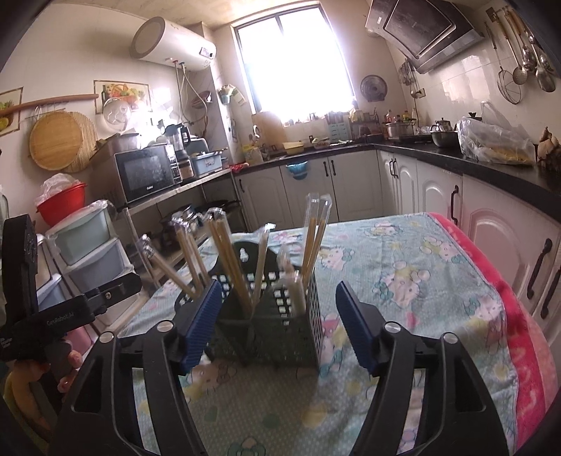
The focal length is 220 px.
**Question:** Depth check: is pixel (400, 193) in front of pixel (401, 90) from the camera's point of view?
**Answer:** yes

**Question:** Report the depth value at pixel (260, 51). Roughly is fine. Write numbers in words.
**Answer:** one hundred eighty-eight centimetres

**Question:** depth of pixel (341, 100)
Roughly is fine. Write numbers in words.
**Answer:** one hundred ninety-two centimetres

